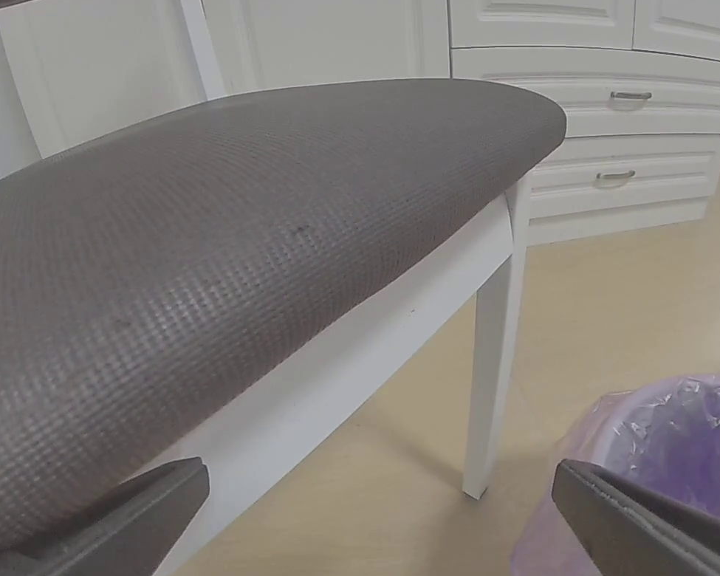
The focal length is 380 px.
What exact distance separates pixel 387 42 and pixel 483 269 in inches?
21.06

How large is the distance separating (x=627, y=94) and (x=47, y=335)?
918 millimetres

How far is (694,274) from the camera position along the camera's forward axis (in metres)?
0.682

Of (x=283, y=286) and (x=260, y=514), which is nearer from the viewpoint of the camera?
(x=283, y=286)

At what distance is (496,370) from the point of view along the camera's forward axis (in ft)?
0.951

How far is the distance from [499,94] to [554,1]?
582 mm

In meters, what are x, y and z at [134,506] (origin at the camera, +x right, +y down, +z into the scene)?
(-0.045, 0.043, 0.063)

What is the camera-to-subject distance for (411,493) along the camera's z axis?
44.2 centimetres

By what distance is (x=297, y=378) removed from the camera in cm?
11.9

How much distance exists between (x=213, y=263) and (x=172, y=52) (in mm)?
653

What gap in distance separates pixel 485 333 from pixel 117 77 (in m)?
0.691

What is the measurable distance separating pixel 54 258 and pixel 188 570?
0.482 m

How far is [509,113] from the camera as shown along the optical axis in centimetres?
17.1

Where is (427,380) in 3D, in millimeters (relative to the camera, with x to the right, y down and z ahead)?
(106, 146, 588)

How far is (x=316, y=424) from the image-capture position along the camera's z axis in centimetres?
13.2

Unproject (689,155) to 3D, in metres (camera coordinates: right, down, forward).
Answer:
(0.812, -0.325, 0.720)

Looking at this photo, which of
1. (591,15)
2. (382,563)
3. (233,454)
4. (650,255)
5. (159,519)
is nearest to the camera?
(159,519)

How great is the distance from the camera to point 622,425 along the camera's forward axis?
0.743 feet

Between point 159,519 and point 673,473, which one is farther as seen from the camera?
point 673,473

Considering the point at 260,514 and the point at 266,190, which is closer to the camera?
the point at 266,190

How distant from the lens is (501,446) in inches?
18.85

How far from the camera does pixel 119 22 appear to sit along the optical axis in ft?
1.591

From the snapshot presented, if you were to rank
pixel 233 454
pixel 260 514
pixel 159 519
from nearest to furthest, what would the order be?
pixel 159 519 → pixel 233 454 → pixel 260 514
